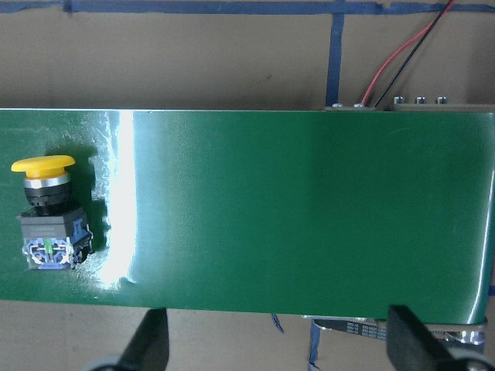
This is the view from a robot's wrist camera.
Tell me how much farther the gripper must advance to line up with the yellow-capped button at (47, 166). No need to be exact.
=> 9 centimetres.
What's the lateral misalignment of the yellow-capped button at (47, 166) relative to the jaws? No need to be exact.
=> Left 15 centimetres.
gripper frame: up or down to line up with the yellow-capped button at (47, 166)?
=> Up.
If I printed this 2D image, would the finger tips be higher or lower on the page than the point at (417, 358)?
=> Higher.
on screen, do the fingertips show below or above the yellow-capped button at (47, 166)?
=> Below.
